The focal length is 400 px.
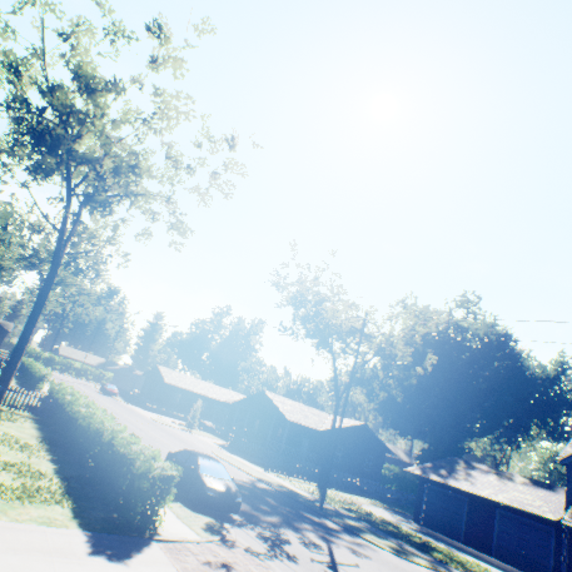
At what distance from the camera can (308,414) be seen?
4483cm

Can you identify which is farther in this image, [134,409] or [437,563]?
[134,409]

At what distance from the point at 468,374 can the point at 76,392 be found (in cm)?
5006

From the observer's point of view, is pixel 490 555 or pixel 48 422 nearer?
pixel 48 422

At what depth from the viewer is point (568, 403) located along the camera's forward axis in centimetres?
5307

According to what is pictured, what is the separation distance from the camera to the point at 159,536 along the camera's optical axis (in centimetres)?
1100

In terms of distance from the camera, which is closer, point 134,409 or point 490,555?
point 490,555

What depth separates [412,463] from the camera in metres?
77.9

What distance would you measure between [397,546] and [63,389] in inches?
811

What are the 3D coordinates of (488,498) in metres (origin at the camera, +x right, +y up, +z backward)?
(13.51, -14.28, -27.73)

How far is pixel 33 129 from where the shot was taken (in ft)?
74.9

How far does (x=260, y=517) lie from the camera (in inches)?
678

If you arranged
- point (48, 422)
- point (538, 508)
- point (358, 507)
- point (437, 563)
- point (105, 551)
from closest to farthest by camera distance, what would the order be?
point (105, 551), point (437, 563), point (48, 422), point (538, 508), point (358, 507)

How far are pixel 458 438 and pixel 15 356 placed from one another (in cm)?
5442

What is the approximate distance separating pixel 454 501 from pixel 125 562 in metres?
28.5

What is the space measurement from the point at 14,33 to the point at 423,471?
39682mm

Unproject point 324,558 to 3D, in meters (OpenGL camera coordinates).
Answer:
(1.33, -9.61, -14.36)

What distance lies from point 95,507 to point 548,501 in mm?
28737

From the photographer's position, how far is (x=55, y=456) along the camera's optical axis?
1594 centimetres

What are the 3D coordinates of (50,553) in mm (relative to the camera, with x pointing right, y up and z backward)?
(-4889, -5549, -8204)

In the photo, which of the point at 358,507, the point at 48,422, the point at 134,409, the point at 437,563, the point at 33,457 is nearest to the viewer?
the point at 33,457

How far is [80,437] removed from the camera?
1721 cm

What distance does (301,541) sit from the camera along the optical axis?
15583 millimetres
